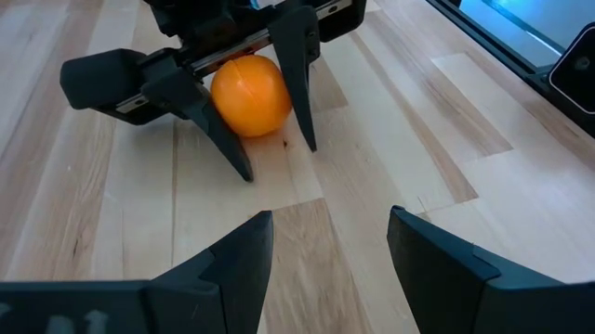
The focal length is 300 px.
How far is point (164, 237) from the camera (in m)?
0.175
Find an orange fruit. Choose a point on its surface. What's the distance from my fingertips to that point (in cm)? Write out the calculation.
Where the fingertips would meet: pixel (328, 223), depth ≈ 11.0 cm
Orange fruit: pixel (248, 89), depth ≈ 17.5 cm
Ahead = object depth - fingertip depth = 17.5 - 11.0 = 6.5 cm
Right of the fingertips ≈ -4.0 cm
Down from the fingertips ≈ -6.6 cm
Total distance = sqrt(ahead^2 + right^2 + down^2) = sqrt(6.5^2 + (-4.0)^2 + (-6.6)^2) = 10.1 cm
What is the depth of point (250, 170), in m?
0.196
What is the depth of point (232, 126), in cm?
18.7
